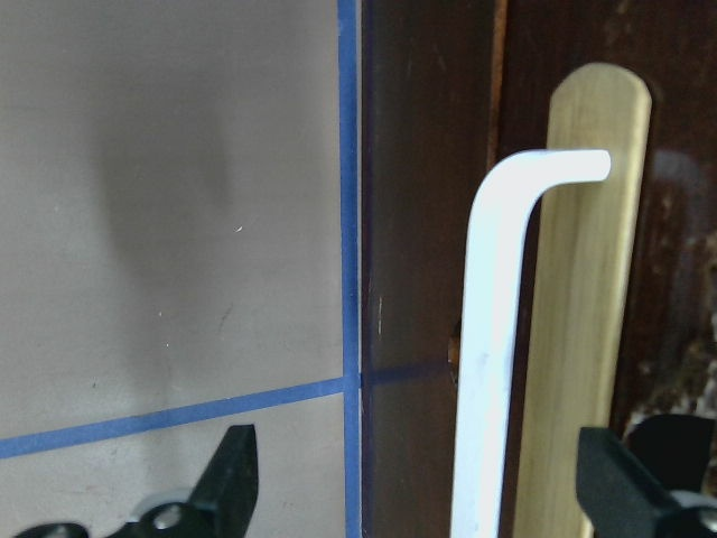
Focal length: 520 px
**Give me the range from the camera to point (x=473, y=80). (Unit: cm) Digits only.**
17.5

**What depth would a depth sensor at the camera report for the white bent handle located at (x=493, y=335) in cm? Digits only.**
12.9

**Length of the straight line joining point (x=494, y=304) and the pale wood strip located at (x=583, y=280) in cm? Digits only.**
2.6

